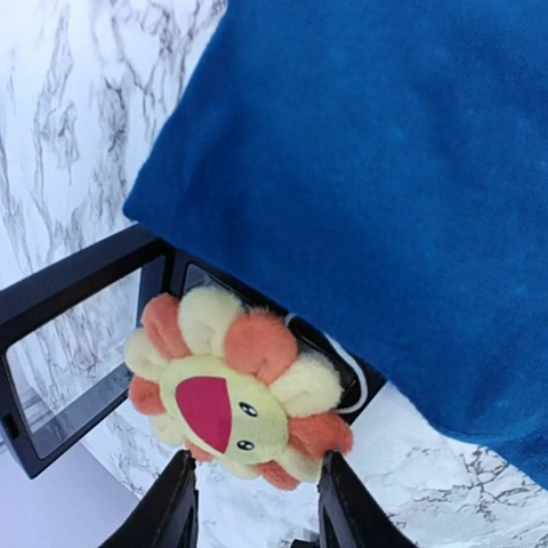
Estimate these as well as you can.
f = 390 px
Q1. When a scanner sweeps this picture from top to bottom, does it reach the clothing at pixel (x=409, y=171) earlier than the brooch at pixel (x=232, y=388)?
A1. yes

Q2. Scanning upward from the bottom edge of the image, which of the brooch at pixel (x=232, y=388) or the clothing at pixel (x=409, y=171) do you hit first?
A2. the brooch

